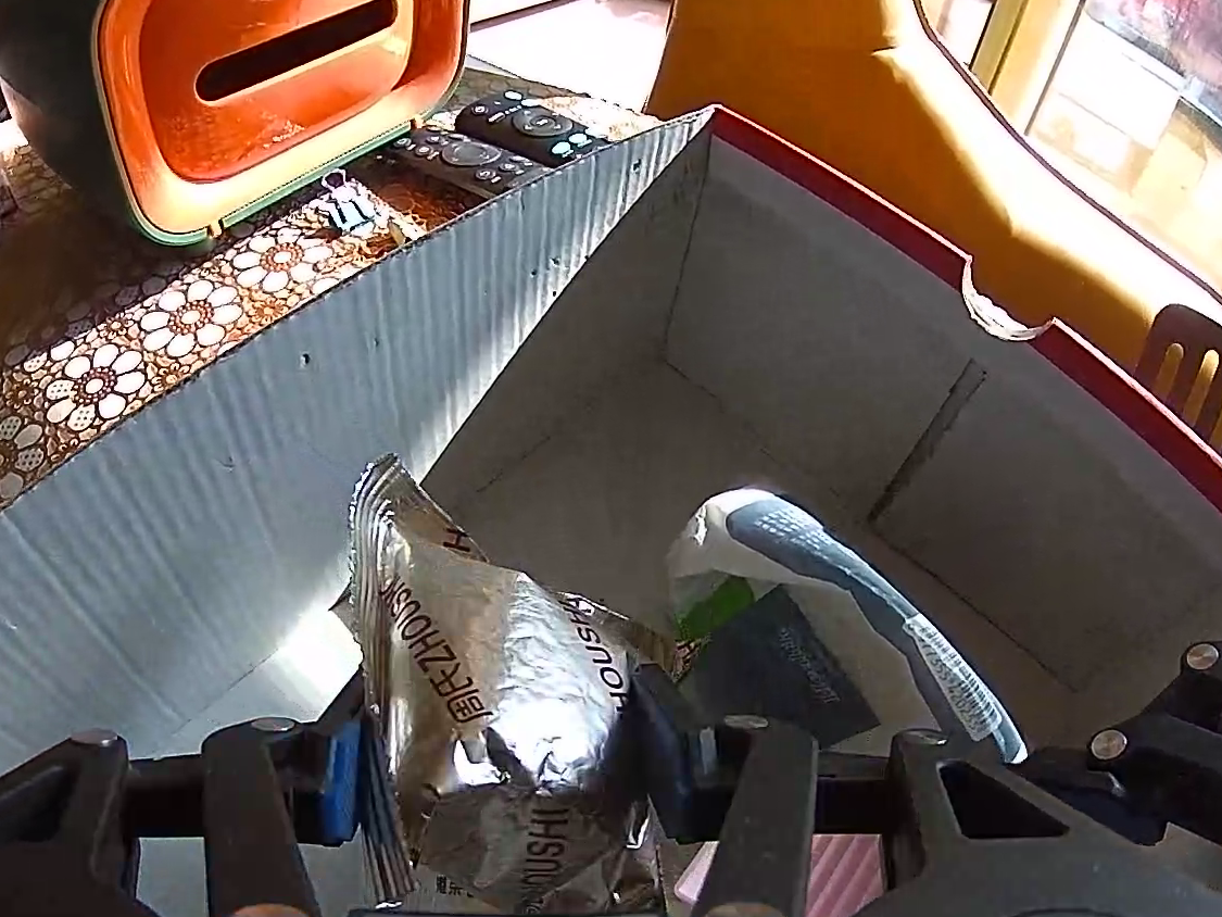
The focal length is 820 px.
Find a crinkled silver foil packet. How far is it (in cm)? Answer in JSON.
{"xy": [507, 799], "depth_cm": 10.9}
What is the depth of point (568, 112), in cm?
41.4
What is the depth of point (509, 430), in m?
0.25
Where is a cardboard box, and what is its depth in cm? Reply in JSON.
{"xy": [694, 313], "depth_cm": 27.5}
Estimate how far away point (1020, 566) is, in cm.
21.9
